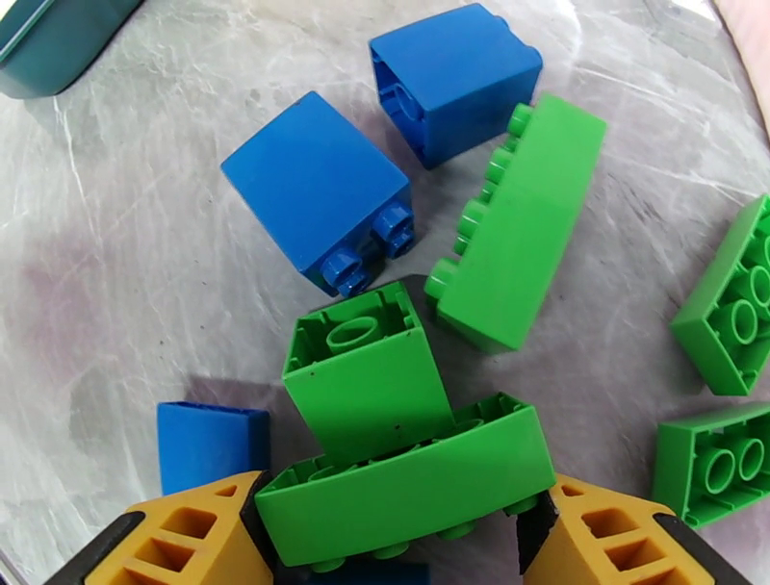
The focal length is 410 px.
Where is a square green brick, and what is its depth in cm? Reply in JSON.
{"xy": [362, 380], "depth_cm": 8.2}
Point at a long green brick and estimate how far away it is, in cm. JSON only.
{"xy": [720, 325], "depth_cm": 8.8}
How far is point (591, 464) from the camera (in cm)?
10.1
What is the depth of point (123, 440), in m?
0.113
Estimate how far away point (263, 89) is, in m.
0.132
